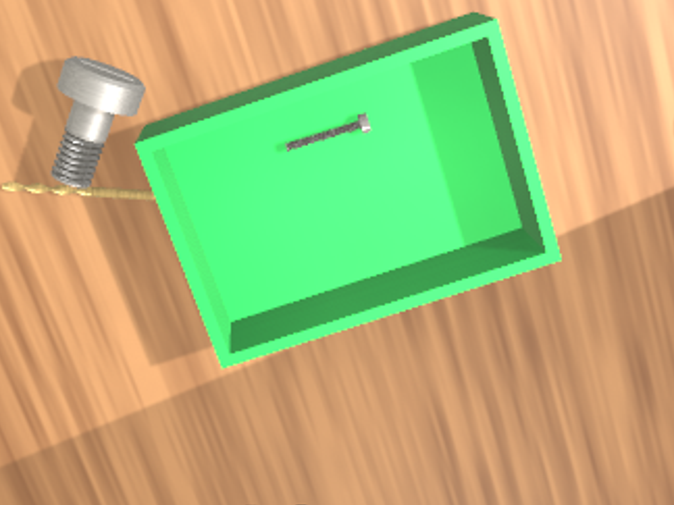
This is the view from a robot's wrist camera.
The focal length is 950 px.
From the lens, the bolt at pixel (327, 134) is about 36cm away.
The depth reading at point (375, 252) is 38cm.
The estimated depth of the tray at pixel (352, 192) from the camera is 37cm.
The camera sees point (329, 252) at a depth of 38cm.
